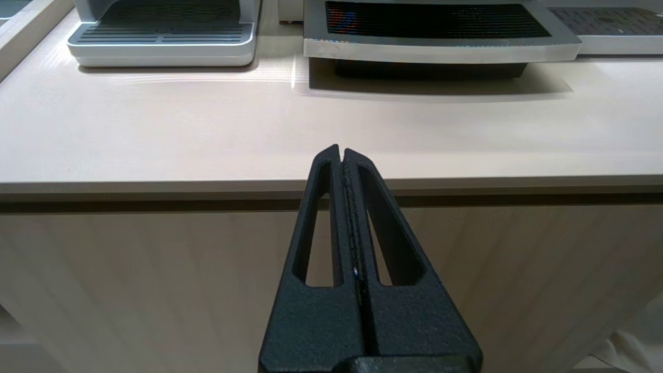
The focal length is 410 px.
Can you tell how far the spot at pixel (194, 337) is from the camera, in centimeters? 55.8cm
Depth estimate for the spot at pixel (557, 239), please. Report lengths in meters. 0.448m
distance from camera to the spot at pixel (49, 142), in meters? 0.384m
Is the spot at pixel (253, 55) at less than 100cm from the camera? Yes
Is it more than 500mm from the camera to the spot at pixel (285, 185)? No
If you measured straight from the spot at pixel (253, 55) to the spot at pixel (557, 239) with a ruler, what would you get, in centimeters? 40.0cm
